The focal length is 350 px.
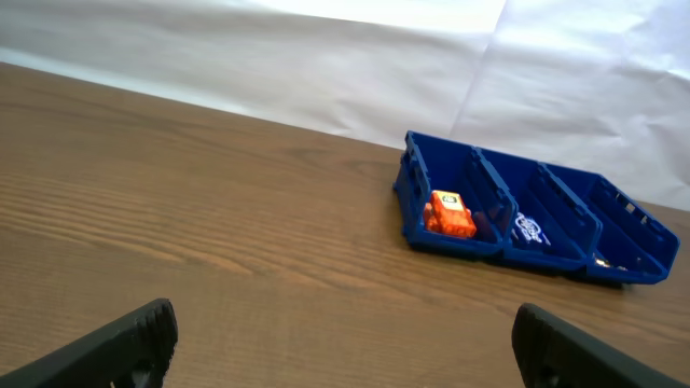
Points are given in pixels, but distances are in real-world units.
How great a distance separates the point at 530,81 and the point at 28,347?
0.691m

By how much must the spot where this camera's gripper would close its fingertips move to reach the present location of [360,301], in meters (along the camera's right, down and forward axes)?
(0.021, 0.061, 0.221)

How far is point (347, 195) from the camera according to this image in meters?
0.467

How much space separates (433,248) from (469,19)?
0.374 metres

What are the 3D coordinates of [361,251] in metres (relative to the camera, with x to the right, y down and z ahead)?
(0.026, 0.061, 0.376)

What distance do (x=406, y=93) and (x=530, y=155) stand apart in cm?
26.4

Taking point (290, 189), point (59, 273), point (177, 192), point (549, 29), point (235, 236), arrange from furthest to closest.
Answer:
point (549, 29), point (290, 189), point (177, 192), point (235, 236), point (59, 273)

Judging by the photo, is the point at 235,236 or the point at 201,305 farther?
the point at 235,236

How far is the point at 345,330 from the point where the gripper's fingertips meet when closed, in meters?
0.204

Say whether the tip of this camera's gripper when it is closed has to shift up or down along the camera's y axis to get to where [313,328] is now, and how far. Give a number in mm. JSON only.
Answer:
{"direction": "down", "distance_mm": 72}

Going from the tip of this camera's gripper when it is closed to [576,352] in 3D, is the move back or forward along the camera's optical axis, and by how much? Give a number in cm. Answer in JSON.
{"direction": "back", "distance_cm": 2.7}

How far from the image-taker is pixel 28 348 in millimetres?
222

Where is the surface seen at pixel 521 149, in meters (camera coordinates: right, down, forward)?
(0.337, -0.084, 0.636)

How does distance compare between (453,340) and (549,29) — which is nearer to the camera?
(453,340)

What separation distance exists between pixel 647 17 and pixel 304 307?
66.7 centimetres

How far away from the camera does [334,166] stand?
1.738ft

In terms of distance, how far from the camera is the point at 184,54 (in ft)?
1.923

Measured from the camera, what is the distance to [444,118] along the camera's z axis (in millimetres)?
612

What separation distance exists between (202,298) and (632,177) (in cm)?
78.2

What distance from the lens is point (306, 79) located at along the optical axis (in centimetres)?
59.6

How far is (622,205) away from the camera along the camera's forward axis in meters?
0.446

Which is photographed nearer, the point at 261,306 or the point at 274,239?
the point at 261,306

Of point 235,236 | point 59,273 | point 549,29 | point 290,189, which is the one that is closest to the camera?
point 59,273

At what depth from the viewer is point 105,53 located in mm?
590

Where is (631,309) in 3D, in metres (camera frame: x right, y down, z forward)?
(0.335, 0.131, 0.395)

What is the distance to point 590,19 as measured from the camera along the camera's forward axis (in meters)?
0.535

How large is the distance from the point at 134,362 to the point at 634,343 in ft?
1.477
